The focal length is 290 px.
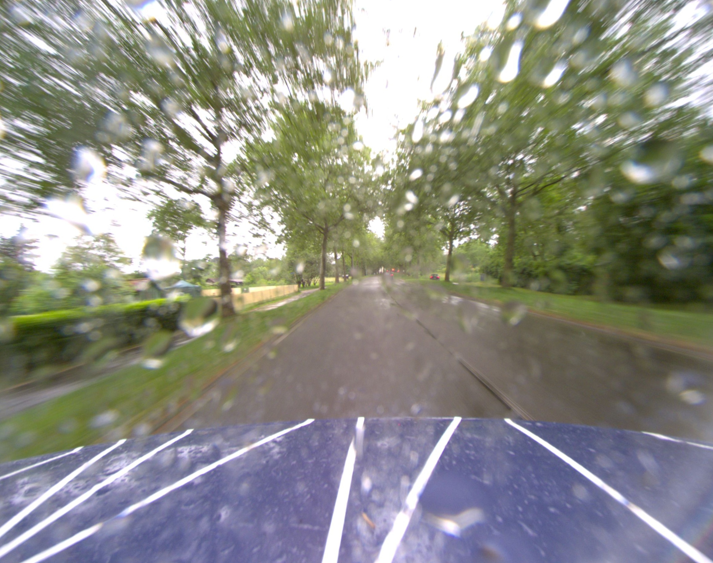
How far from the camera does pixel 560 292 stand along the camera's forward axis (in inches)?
1048

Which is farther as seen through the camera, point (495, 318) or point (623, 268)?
point (623, 268)

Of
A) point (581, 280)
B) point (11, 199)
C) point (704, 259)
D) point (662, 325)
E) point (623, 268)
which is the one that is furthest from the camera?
point (581, 280)

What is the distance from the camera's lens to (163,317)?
14886 mm

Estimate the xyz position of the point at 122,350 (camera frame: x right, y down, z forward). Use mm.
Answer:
(-9813, 2897, 12239)

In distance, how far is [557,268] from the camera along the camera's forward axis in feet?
87.8

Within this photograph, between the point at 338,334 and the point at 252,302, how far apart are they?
69.3 ft

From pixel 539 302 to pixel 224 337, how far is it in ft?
36.0

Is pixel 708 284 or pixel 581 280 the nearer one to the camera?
pixel 708 284

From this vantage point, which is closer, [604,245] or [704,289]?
[704,289]

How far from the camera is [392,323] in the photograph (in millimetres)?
8795

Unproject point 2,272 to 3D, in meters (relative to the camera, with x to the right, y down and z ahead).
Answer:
(-31.38, -0.83, 25.94)

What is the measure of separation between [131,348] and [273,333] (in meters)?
8.91

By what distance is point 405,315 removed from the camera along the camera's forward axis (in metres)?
10.1

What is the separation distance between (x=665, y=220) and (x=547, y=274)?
50.0 feet

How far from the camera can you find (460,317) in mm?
9295

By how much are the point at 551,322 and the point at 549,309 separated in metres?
1.05

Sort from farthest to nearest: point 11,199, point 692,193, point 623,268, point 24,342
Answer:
point 623,268, point 692,193, point 24,342, point 11,199

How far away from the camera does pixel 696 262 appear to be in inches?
520

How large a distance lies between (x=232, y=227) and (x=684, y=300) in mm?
25668

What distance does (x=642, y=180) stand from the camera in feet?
54.0

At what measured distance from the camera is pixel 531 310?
9518 mm

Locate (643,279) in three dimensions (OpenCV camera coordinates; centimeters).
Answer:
(1802, -14, 1758)
